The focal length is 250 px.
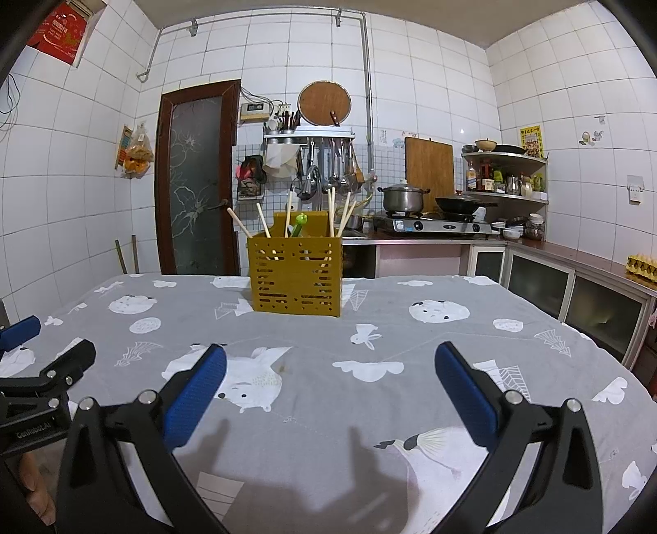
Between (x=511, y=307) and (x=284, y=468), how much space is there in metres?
0.47

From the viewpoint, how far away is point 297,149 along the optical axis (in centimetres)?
144.7

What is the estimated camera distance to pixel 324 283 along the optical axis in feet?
1.31

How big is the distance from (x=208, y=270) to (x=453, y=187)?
196.0 centimetres

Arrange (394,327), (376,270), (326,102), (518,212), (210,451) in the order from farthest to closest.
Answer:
(518,212), (326,102), (376,270), (394,327), (210,451)

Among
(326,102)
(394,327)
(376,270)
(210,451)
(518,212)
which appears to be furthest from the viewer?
(518,212)

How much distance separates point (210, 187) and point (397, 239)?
50.23 inches

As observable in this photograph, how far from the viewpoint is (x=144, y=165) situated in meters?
1.37

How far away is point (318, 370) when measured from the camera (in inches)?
10.48

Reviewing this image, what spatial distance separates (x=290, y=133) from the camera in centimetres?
144.3

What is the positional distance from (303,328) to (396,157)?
1.65 m

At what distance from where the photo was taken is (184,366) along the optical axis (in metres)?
0.25

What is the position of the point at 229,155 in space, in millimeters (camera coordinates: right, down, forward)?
(-676, -773, 1500)

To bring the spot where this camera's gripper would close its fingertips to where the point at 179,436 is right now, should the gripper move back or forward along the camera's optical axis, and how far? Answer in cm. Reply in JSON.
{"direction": "back", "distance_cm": 7.1}

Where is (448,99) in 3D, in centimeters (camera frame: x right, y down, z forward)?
(99.6, -142.2, 158.6)

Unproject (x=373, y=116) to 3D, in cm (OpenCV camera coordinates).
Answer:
(31.3, -109.9, 155.7)

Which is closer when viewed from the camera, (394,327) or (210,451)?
(210,451)

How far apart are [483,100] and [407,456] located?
264.2 cm

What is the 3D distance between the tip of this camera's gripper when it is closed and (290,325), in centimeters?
25.5

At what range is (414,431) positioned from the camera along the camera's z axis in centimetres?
17.4

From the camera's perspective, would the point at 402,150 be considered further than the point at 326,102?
Yes

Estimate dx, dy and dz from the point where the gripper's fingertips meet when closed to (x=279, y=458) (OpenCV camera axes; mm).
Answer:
(-39, 107, 21)

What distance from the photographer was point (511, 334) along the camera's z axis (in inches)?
12.00

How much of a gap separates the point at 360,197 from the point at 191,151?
1254mm

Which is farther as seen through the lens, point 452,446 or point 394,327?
point 394,327

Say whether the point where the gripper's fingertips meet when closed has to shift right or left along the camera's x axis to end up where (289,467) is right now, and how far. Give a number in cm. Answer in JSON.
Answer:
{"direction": "left", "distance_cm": 3.0}

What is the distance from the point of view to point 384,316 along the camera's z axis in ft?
1.30
